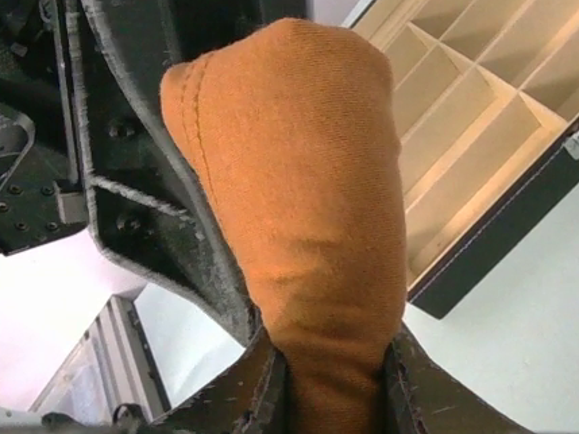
depth of the point at (89, 144): 179 mm.
depth of the point at (382, 282): 110 mm.
depth of the point at (2, 276): 798 mm.
depth of the point at (105, 179): 181 mm.
